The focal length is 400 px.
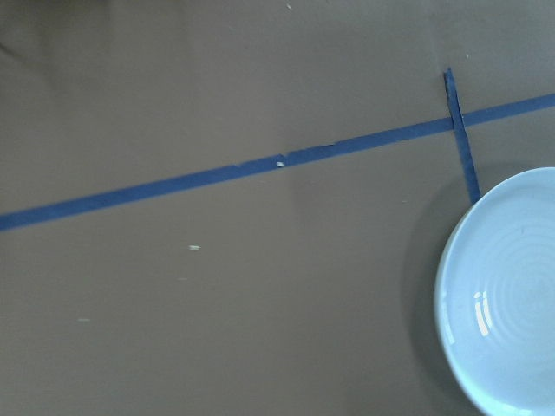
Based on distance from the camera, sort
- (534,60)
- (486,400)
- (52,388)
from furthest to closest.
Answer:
1. (534,60)
2. (486,400)
3. (52,388)

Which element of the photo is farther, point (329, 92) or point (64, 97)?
point (329, 92)

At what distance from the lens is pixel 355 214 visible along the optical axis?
0.280m

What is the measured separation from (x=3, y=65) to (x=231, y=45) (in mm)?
140

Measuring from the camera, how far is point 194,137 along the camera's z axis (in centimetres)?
26.2

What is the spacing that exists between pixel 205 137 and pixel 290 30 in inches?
3.78

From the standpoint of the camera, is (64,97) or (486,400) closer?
(64,97)

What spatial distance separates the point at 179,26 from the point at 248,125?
0.078 meters

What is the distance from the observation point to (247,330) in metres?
0.262

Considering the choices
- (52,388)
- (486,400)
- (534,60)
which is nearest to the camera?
(52,388)

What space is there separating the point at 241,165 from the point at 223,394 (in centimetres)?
14.8

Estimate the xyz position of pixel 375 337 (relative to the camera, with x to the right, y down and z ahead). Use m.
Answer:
(0.067, 0.088, 0.279)

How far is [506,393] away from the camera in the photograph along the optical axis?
284 mm

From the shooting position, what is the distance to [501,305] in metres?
0.288

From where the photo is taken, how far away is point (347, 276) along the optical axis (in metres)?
0.277

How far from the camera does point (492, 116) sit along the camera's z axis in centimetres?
30.3

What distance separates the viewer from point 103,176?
0.250 metres

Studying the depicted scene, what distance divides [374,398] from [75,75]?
28.7cm

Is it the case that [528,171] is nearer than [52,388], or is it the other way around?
[52,388]

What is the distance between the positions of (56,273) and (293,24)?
0.731ft

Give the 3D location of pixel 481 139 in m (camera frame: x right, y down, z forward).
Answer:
(0.152, -0.053, 0.302)

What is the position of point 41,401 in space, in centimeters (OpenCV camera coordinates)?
(-14.0, 11.3, 23.7)

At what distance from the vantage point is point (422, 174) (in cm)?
29.1
